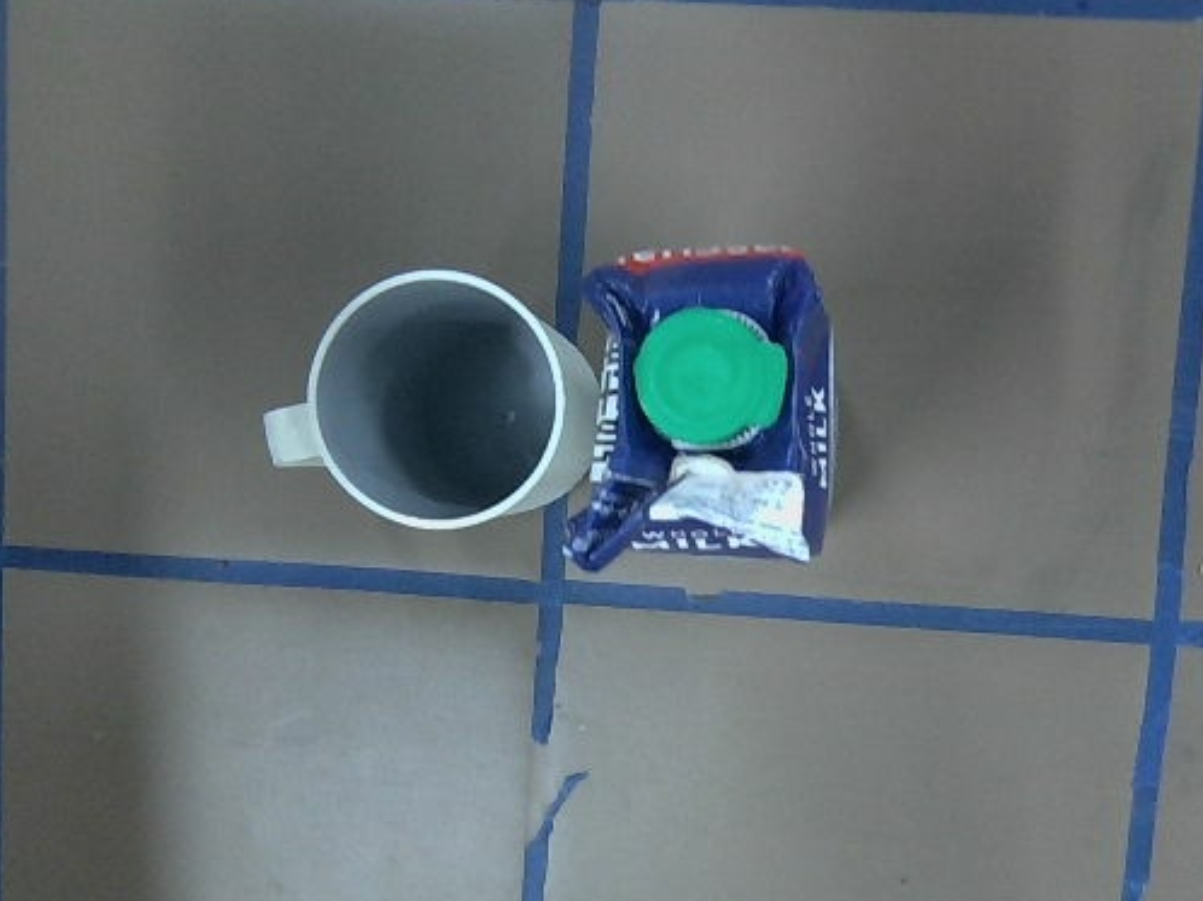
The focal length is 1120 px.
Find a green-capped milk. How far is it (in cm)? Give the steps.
Location: (708, 411)
Edge pixels: (700, 250), (700, 554)
Size in pixels = 554 − 250 = 304 px
Physical size ≈ 7.5 cm
Distance = focal length × physical size ÷ size in pixels = 1120 × 7.5 ÷ 304 = 27.6 cm
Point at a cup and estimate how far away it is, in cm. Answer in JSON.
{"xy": [443, 397], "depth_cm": 44.9}
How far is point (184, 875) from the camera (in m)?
0.478
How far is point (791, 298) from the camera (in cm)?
26.3
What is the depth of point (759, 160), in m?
0.435
